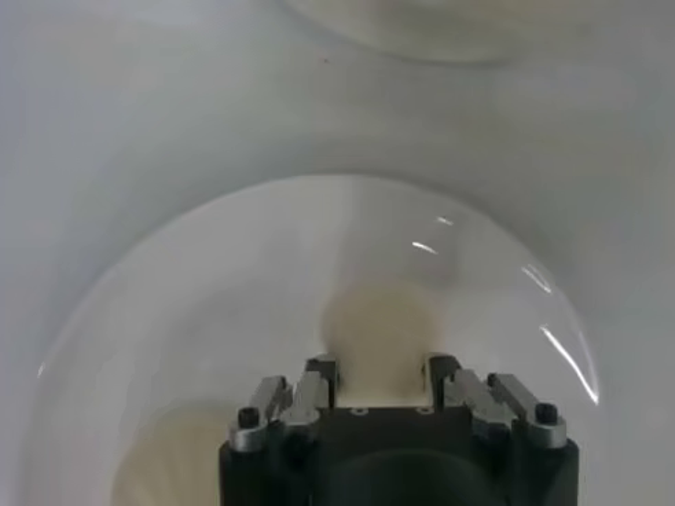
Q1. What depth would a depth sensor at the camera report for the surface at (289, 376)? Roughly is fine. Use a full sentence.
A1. The z-distance from the camera to the surface at (289, 376) is 25 cm.

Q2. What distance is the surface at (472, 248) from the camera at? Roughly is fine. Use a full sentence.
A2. From the lens, the surface at (472, 248) is about 24 cm away.

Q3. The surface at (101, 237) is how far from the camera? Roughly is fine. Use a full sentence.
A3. In this image, the depth of the surface at (101, 237) is roughly 24 cm.

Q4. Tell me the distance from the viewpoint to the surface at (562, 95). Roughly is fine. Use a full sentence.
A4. The surface at (562, 95) is at a depth of 27 cm.

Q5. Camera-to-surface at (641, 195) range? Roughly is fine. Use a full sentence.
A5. The surface at (641, 195) appears at a camera distance of 28 cm.

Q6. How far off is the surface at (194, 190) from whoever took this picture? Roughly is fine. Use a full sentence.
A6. The surface at (194, 190) appears at a camera distance of 25 cm.

